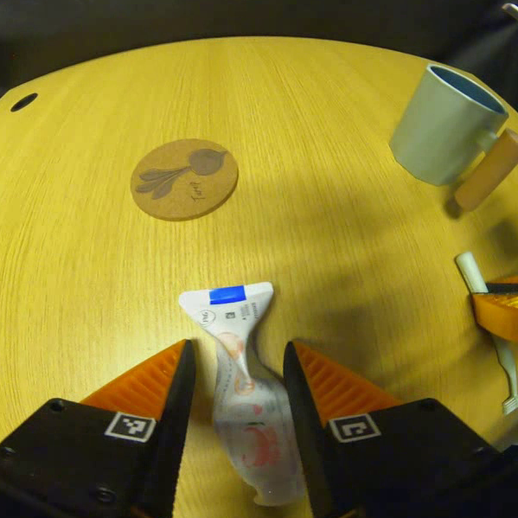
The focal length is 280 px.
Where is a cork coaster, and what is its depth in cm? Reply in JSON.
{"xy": [185, 175], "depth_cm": 18.1}
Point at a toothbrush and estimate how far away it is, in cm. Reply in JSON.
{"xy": [466, 261], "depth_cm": 14.1}
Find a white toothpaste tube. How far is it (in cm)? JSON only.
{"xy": [254, 428], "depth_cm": 10.0}
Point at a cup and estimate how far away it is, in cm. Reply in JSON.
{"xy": [454, 117], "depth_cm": 11.8}
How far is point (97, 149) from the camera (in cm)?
20.8
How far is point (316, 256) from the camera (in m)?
0.154
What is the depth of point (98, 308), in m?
0.141
